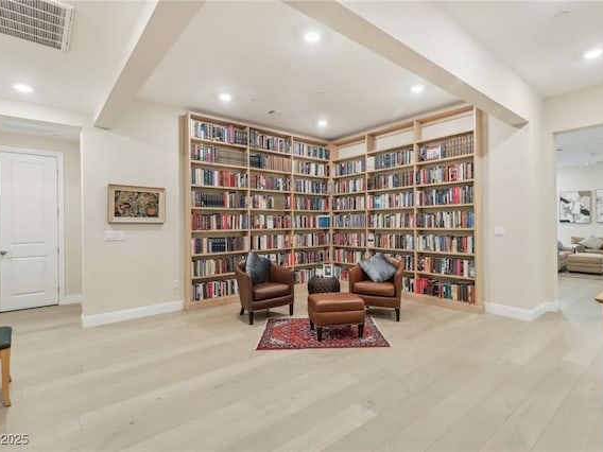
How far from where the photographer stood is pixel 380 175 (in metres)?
5.69

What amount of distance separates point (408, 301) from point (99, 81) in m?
5.04

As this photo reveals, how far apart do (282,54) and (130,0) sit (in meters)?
1.35

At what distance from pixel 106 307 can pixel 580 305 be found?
6.70 meters

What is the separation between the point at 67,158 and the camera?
17.6ft

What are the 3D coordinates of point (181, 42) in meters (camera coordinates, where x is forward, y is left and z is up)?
(2.96, 1.11, 1.69)

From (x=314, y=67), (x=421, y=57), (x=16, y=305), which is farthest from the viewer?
(x=16, y=305)

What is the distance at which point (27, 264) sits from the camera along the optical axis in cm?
507

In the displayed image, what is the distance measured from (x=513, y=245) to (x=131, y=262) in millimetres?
5098

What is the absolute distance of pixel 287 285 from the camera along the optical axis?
4.36m

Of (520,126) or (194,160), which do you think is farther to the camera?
(194,160)

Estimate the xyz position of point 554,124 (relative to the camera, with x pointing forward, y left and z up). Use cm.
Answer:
(422, -342, 137)

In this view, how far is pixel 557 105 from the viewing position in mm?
4184

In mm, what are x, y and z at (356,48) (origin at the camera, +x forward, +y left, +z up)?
(3037, -526, 1706)

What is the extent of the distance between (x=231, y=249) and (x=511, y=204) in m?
4.05

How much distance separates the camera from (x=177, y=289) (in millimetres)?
4750

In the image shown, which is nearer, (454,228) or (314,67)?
(314,67)

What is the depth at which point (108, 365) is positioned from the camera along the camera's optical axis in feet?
9.60

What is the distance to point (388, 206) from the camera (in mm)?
5509

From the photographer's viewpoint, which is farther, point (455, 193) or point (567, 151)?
point (567, 151)

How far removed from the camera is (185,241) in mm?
4798

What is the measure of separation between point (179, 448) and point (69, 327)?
10.5ft

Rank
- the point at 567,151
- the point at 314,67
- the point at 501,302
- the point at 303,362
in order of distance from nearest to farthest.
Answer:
the point at 303,362
the point at 314,67
the point at 501,302
the point at 567,151
